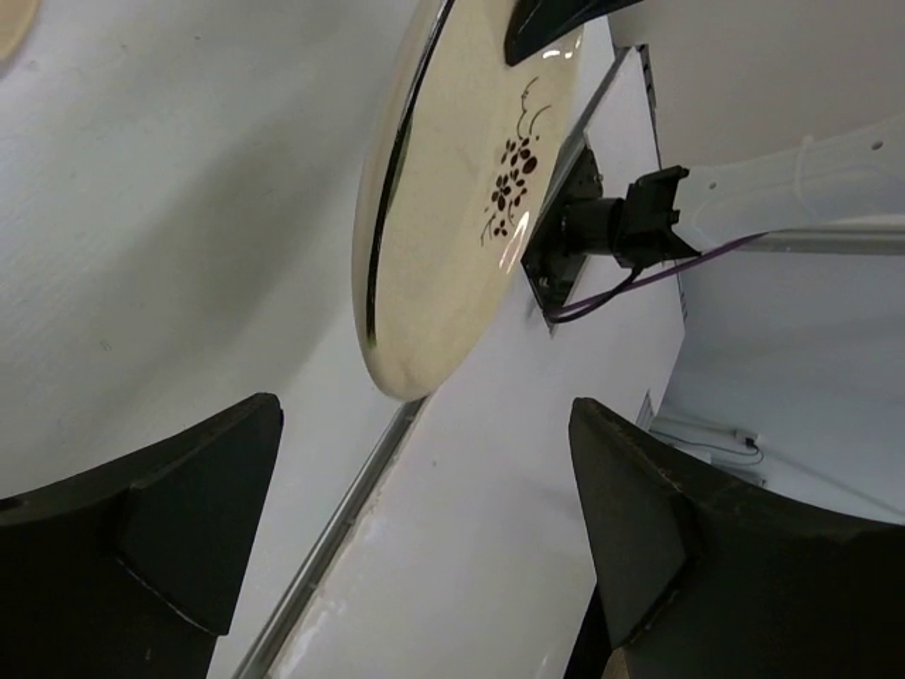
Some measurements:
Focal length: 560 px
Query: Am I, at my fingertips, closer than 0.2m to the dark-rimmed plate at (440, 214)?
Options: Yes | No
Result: Yes
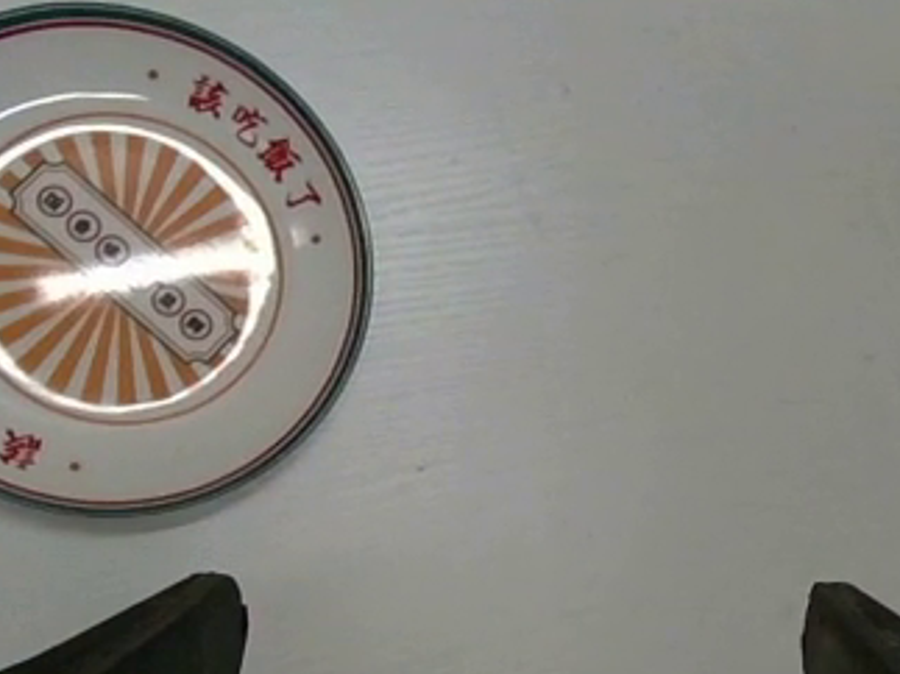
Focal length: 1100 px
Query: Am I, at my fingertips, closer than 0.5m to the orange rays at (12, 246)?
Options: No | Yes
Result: Yes
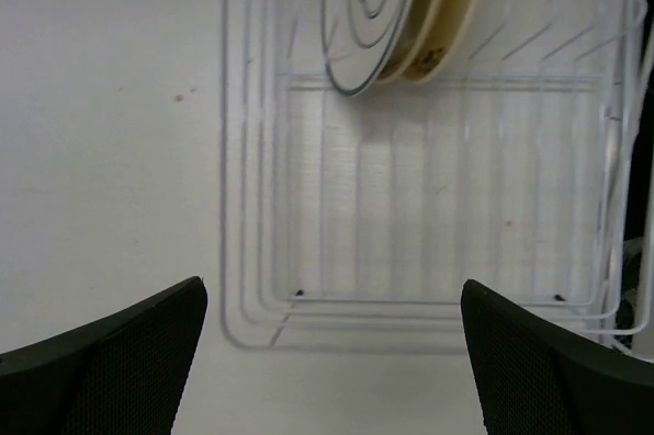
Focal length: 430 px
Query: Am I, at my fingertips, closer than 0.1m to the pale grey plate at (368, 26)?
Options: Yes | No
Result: No
